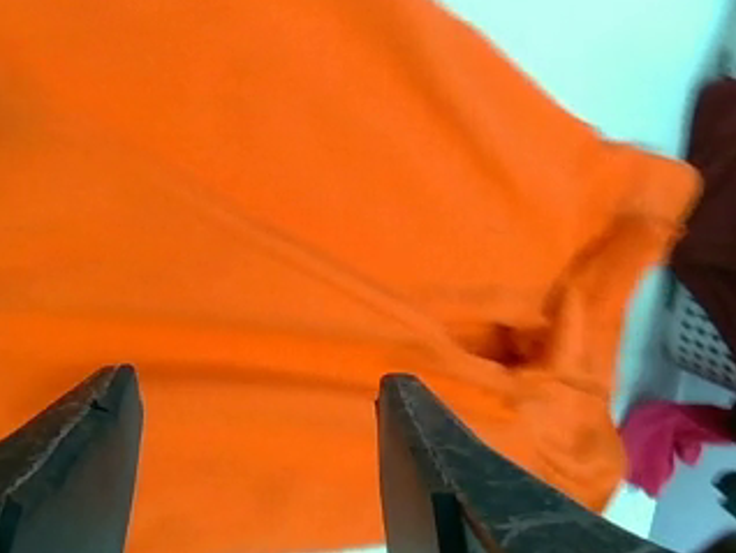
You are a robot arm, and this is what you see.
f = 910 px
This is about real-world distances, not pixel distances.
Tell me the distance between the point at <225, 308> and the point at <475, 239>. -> Straight line: 0.158 m.
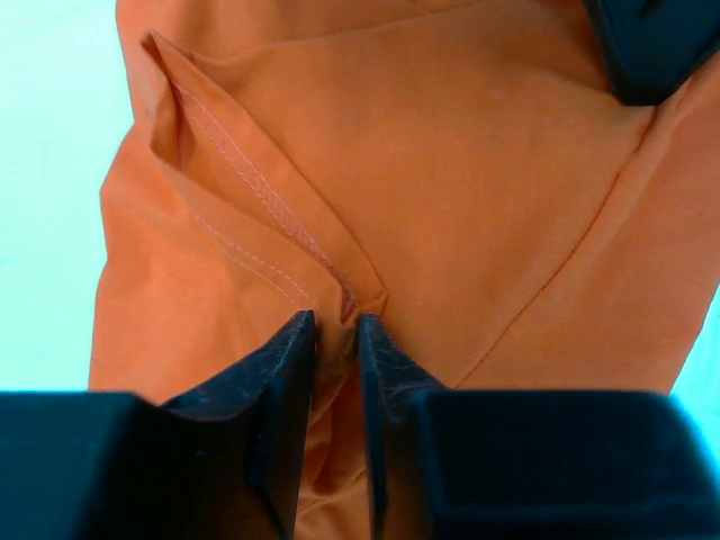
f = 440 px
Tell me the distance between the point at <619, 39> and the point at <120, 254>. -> Straight line: 0.195 m.
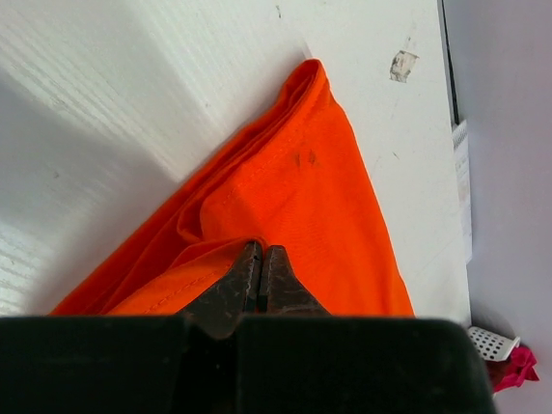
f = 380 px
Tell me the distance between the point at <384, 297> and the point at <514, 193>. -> Straight line: 0.227 m.
